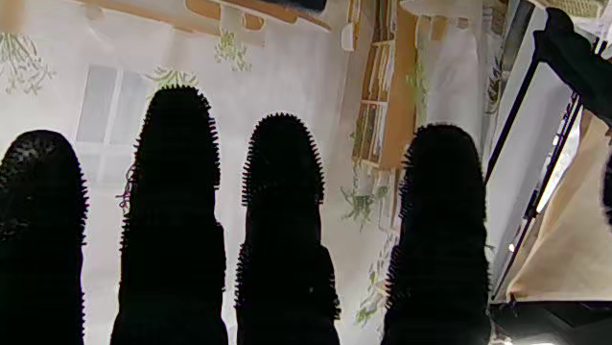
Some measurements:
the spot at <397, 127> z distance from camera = 113.4 cm
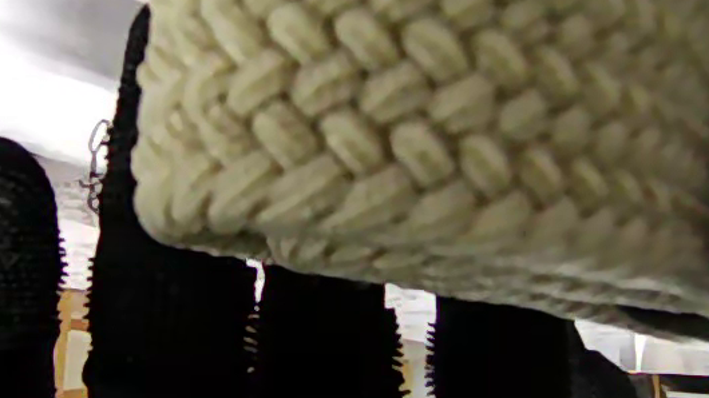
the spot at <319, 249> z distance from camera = 6.6 cm
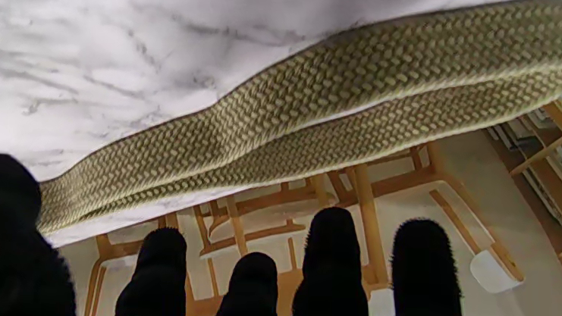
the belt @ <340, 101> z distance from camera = 18.1 cm
